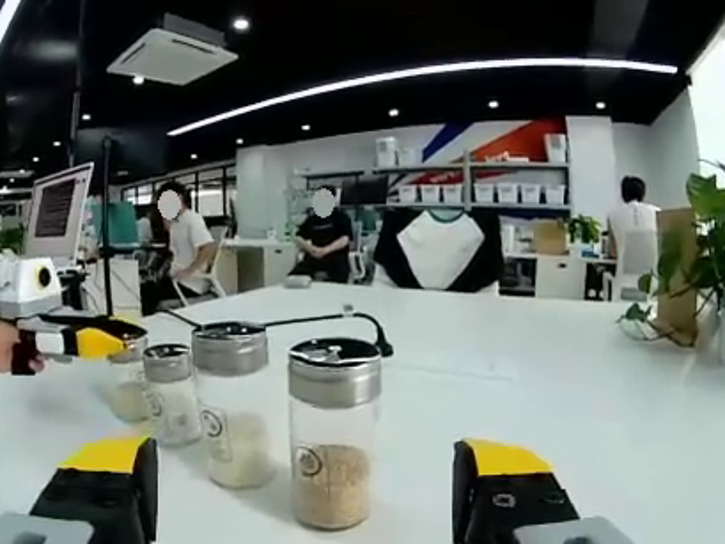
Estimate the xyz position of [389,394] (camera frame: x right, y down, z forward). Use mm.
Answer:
(34, 142, 420)

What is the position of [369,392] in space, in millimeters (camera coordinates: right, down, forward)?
(5, 65, 194)

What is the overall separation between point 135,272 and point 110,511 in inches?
101.02

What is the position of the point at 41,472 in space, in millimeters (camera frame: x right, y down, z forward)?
(-257, 170, 189)

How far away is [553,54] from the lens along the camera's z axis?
319.5cm

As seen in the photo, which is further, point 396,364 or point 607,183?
point 607,183

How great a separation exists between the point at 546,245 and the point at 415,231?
77.43 inches

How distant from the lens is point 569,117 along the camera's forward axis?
424.8 cm

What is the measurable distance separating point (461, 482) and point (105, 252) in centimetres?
203.3

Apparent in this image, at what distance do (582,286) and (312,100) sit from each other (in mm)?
4246

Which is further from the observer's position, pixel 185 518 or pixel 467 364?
pixel 467 364

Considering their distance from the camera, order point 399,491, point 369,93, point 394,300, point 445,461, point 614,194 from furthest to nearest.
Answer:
1. point 369,93
2. point 614,194
3. point 394,300
4. point 445,461
5. point 399,491

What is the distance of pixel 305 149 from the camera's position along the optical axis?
5.63 meters

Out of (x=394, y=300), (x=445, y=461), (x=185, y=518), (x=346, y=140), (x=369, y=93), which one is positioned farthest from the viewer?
(x=346, y=140)

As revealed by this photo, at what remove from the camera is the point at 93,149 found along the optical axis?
5.303ft

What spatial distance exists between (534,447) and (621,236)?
2.40 m

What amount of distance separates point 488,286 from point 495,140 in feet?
14.48

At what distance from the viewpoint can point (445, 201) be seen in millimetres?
5100

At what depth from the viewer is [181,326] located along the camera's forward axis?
673mm

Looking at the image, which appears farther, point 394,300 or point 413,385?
point 394,300

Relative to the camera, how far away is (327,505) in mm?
197

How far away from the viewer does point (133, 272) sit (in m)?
2.16

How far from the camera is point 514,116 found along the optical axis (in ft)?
15.23
